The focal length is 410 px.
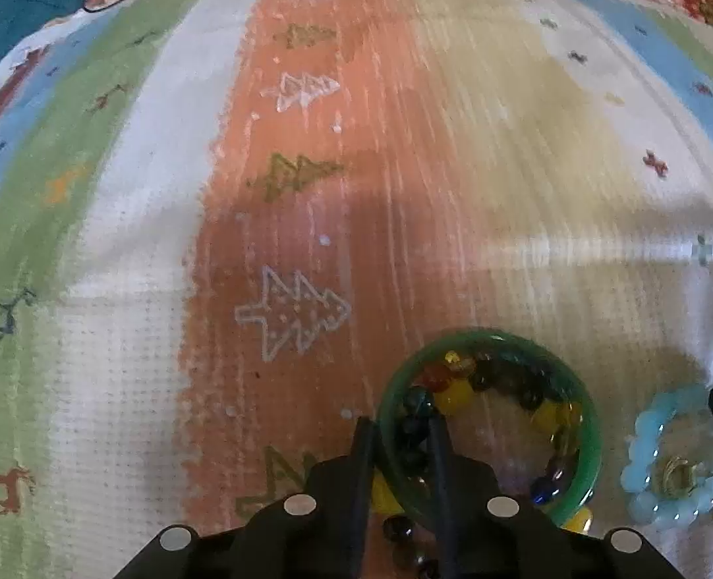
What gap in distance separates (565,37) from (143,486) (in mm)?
378

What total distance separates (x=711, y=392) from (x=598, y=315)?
6.1 cm

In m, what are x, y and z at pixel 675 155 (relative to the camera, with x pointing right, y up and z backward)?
(0.187, 0.088, -0.179)

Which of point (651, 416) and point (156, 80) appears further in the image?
point (156, 80)

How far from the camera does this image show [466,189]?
16.6 cm

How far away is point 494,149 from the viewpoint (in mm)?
177

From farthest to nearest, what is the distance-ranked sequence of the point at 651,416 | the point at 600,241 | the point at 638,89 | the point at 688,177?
1. the point at 638,89
2. the point at 688,177
3. the point at 600,241
4. the point at 651,416

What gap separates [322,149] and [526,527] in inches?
6.65

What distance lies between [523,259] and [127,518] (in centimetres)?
17.6

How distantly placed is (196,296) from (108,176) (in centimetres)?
10.2

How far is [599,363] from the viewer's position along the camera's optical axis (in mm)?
129

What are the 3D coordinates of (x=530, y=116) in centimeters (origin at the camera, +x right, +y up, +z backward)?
(9.0, 9.5, -18.9)

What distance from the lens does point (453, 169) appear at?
17.2 cm

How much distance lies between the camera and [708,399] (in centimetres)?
11.6

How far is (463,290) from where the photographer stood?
0.145 meters

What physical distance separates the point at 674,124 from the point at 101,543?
378 mm

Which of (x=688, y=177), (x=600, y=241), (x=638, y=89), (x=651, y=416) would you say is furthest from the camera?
(x=638, y=89)

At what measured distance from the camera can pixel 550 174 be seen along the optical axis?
168mm

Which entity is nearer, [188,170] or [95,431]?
[95,431]

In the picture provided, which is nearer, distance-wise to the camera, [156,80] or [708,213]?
[708,213]

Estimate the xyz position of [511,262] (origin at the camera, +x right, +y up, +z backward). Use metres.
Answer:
(0.059, 0.011, -0.149)

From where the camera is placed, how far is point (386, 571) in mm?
101

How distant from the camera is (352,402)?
0.423 feet
